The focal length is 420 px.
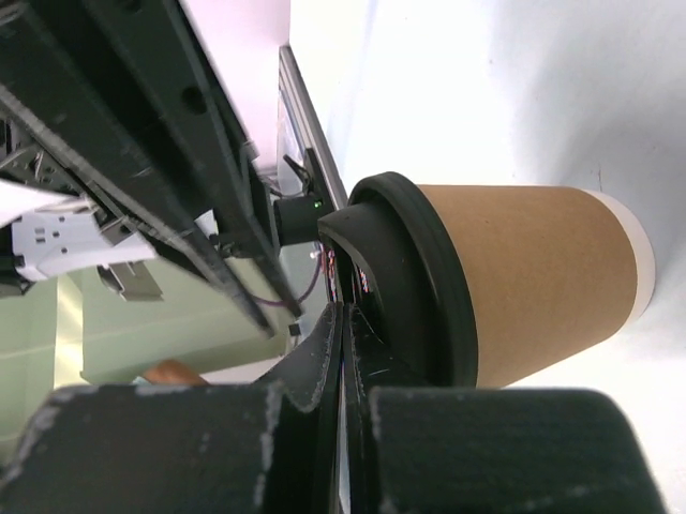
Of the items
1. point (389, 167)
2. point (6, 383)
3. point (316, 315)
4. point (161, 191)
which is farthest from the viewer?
point (6, 383)

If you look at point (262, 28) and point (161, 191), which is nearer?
point (161, 191)

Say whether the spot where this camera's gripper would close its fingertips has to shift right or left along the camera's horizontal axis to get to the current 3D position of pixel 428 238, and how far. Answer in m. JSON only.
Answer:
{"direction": "right", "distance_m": 0.024}

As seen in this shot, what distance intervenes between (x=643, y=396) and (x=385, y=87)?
10.92 inches

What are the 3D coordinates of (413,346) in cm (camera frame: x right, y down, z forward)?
(1.8, 2.4, 11.8)

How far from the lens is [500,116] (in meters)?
0.214

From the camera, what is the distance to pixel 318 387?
0.074 m

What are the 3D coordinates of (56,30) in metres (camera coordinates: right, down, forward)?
(-0.090, -0.071, 0.128)

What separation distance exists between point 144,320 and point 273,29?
57.52 inches

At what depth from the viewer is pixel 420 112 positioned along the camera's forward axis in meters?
0.291

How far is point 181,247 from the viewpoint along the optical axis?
0.154 meters

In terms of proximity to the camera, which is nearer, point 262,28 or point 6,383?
point 262,28

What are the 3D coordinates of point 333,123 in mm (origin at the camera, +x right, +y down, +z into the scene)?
(-16, -160, 490)

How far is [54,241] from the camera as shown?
0.426 m

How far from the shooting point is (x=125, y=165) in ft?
0.453

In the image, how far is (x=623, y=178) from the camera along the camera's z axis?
0.154 meters

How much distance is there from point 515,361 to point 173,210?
12.3 centimetres

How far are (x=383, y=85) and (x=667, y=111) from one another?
9.42 inches

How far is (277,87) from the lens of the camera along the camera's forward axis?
724 millimetres

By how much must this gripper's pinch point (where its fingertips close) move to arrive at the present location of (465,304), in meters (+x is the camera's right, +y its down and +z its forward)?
(0.034, -0.004, -0.033)

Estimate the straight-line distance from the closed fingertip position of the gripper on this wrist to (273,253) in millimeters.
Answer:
36

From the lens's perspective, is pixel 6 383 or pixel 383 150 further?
pixel 6 383

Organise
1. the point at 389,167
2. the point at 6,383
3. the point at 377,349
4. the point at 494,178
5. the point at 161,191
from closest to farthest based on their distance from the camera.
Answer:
the point at 377,349, the point at 161,191, the point at 494,178, the point at 389,167, the point at 6,383

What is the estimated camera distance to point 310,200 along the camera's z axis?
0.543 meters

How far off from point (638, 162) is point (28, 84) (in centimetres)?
20.1

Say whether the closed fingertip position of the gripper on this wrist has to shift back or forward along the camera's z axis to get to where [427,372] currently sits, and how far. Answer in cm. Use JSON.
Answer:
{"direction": "back", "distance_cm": 2.9}

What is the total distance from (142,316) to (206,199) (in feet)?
5.899
